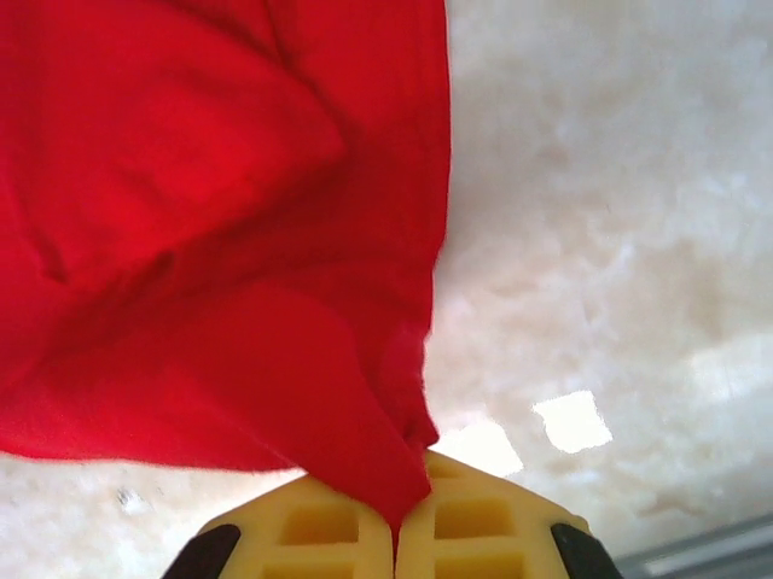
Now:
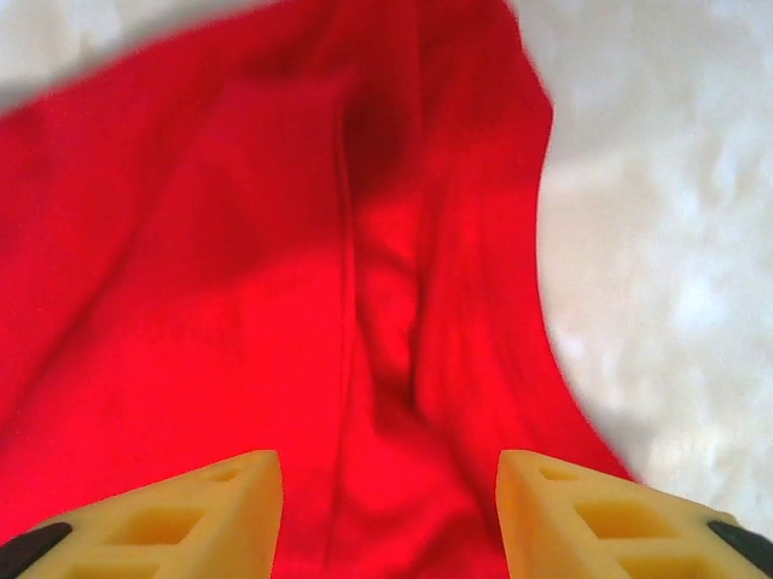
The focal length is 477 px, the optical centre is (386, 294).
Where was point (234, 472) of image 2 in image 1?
on the gripper
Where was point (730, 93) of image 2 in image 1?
out of view
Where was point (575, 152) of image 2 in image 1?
out of view
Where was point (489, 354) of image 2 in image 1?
out of view
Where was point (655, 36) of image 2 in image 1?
out of view
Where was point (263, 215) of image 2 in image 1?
out of view
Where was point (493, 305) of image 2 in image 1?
out of view
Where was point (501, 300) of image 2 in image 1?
out of view
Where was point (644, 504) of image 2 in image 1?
on the gripper
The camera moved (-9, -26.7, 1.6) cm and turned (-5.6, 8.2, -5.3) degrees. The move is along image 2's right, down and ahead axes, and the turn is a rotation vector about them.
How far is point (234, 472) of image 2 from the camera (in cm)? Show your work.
Match in image 1: it moves with the camera, so can't triangulate
Estimated depth ≈ 8.0 cm
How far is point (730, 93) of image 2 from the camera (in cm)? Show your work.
Match in image 1: out of view, so can't triangulate
Estimated depth ≈ 15.6 cm
